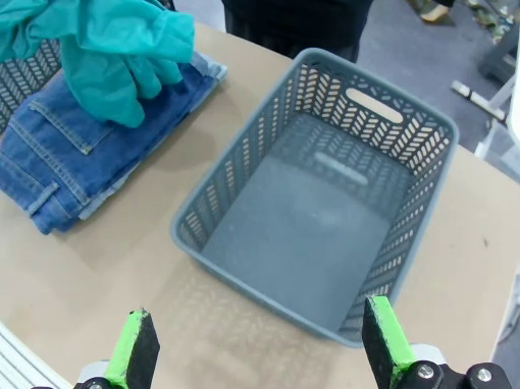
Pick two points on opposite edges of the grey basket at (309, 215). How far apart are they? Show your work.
Physical size ≈ 22.2 cm
Edges: (233, 140), (417, 246)
Apparent size = sqrt((417 - 233)^2 + (246 - 140)^2) = 212 px
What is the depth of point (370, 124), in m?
0.500
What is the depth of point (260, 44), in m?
0.779
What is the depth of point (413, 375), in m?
0.089
